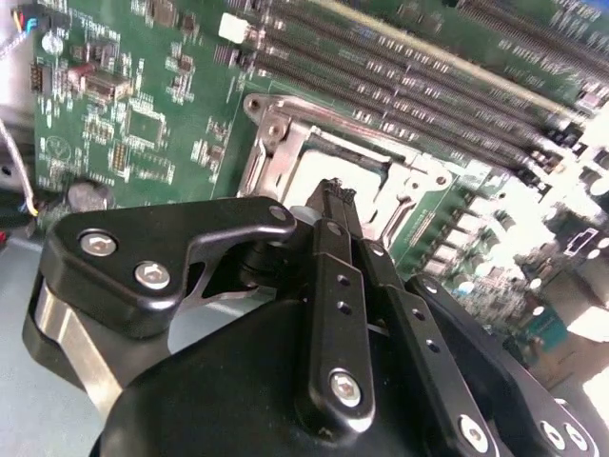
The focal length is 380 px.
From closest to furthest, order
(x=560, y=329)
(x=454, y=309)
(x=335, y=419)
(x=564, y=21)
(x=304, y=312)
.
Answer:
(x=335, y=419), (x=304, y=312), (x=454, y=309), (x=564, y=21), (x=560, y=329)

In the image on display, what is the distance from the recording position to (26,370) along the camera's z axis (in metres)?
0.161

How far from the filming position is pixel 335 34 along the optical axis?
0.478 ft

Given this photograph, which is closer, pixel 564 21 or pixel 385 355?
pixel 385 355

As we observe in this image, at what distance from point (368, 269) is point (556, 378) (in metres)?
0.177

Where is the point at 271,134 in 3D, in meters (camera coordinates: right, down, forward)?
(-0.014, -0.041, 0.168)

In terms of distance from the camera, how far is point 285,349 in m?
0.074

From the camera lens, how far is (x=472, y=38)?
147mm

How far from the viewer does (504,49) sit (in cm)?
14.8

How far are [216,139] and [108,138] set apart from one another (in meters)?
0.053

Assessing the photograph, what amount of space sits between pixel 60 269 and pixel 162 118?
0.402ft

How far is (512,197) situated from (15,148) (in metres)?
0.231

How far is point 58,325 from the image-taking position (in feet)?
0.240

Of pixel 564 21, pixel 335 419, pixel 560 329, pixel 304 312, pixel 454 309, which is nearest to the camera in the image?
pixel 335 419

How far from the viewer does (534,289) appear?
21.4 centimetres

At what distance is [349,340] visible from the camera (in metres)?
0.074

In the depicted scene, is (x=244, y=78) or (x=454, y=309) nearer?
(x=454, y=309)

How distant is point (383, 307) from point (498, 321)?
0.168 meters

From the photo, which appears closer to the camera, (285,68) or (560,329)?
(285,68)

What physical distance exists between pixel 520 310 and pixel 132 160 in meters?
0.233

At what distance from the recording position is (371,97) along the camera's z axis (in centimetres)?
15.8

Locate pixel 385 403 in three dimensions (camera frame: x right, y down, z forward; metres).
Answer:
(0.016, 0.034, 0.073)

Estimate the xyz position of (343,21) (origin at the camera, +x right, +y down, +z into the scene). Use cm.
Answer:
(1.5, -7.8, 14.3)
